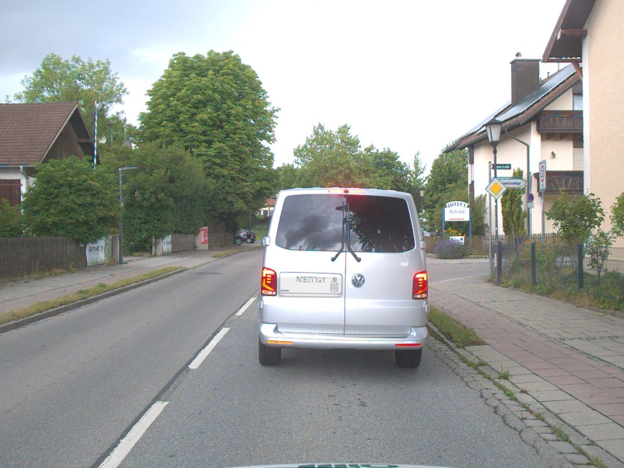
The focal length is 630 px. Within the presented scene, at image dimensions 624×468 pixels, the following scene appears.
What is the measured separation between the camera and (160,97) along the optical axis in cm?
4629

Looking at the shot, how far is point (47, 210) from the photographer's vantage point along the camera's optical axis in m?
20.4

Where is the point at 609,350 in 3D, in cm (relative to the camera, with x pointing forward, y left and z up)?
(774, -366, -137)

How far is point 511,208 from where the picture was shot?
3470cm

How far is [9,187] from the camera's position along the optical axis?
3507 cm

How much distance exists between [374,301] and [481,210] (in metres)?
35.2

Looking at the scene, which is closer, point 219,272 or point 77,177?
point 77,177

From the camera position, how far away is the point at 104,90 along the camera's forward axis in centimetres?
4273

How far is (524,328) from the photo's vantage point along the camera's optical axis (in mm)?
9515

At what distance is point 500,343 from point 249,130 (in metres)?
40.1

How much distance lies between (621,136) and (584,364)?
10615 millimetres

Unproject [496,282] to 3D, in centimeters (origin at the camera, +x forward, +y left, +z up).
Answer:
(1672, -490, -124)

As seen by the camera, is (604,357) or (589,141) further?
(589,141)

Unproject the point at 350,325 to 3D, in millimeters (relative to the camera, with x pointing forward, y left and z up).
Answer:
(6387, -393, -878)

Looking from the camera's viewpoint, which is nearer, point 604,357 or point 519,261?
point 604,357

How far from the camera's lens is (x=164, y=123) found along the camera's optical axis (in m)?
44.5

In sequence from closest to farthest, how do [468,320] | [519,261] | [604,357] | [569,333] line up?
[604,357] → [569,333] → [468,320] → [519,261]

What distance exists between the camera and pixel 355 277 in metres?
6.42

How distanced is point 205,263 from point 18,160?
14.2 metres

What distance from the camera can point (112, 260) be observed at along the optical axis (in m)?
25.3

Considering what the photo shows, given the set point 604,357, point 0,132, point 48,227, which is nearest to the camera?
point 604,357

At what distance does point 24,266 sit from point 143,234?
52.0ft

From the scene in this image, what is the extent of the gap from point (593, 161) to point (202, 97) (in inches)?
1300
